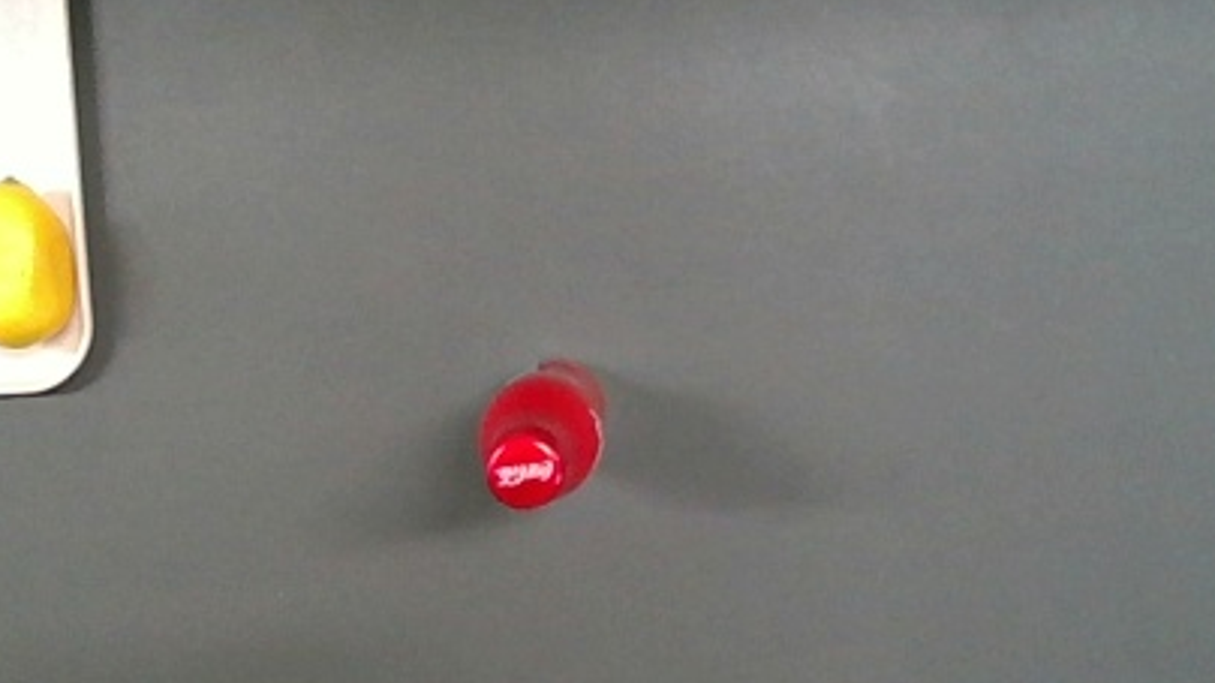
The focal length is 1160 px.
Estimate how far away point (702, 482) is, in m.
0.60
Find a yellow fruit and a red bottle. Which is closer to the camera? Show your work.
Yellow fruit: at (13, 242), depth ≈ 56.3 cm
Red bottle: at (542, 437), depth ≈ 43.4 cm
Depths: 43.4 < 56.3
Answer: red bottle
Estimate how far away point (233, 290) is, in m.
0.60
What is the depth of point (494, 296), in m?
0.60
